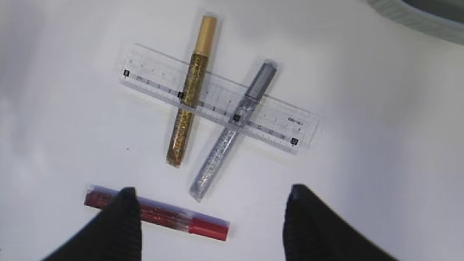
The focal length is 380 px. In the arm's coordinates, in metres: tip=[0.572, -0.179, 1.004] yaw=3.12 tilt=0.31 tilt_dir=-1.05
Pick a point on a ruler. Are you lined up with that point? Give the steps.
Ruler: at (216, 97)
Going straight down, the gripper lands at: (245, 108)
Error right in the picture ≈ -0.026 m
Error up in the picture ≈ 0.007 m
Picture right, in the arm's axes = (cos(yaw), sin(yaw)) = (cos(3.12), sin(3.12)) = (-1.000, 0.022)
Picture up, in the arm's axes = (-sin(yaw), cos(yaw)) = (-0.022, -1.000)
Move = error right × picture right + error up × picture up = -0.026 × (-1.000, 0.022) + 0.007 × (-0.022, -1.000) = (0.026, -0.008) m
New position = tip + move = (0.572, -0.179) + (0.026, -0.008) = (0.598, -0.187) m
Distance to move = √(0.026² + (-0.008)²) = 0.027 m
Lined up (within 0.02 m)? 0.027 ≥ 0.02, so no
